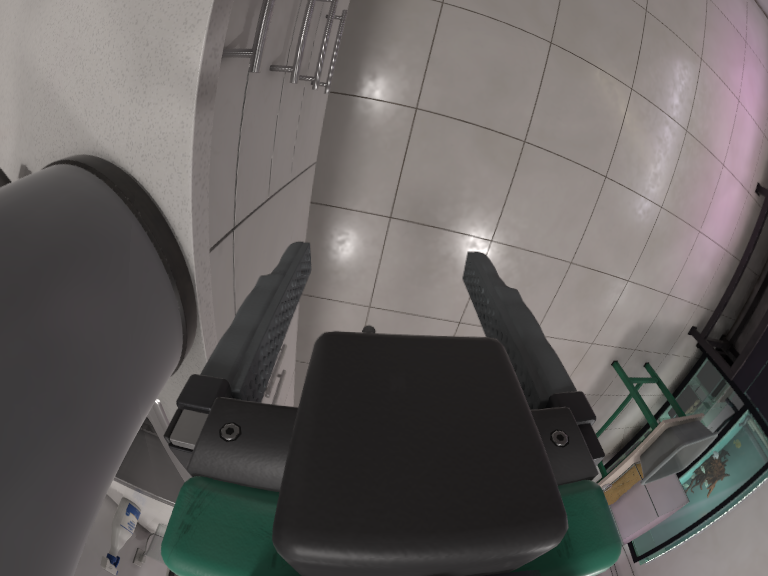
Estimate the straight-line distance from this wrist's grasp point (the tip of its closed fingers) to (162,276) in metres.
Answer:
0.171

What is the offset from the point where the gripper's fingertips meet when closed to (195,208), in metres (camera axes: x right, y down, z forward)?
(-0.149, -0.047, 0.050)

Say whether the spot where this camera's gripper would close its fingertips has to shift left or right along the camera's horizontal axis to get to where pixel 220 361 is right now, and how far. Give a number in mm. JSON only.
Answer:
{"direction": "left", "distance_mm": 50}

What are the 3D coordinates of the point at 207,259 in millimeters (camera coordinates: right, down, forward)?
(-158, -25, 260)

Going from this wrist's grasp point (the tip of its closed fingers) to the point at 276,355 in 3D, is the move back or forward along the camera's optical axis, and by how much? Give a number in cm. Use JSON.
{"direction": "back", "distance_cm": 5.7}

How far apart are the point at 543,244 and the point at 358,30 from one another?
1.049m

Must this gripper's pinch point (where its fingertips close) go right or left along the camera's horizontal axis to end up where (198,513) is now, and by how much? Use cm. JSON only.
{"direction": "left", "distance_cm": 3.3}

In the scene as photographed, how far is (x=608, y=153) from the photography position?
988 mm

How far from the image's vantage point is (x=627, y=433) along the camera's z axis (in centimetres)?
202.4

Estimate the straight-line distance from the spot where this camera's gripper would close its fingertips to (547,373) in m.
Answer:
0.102

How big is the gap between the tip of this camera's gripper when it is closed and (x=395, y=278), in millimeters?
1113

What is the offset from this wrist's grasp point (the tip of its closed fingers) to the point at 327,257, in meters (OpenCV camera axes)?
(-0.220, -0.103, 1.065)

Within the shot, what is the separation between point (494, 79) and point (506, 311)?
1.097m

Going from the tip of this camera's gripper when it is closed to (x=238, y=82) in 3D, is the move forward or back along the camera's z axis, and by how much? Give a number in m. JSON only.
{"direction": "forward", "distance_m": 0.120}

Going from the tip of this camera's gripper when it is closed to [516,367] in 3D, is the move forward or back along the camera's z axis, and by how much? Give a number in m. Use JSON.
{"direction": "back", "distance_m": 0.071}

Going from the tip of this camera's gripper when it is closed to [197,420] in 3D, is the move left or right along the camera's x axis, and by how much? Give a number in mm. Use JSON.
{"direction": "left", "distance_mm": 47}

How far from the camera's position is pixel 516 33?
795 millimetres

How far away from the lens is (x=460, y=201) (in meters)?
1.118

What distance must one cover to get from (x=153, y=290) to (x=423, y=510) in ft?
0.778

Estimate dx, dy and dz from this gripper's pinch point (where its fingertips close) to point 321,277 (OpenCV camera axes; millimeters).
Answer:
(-252, -28, 1110)
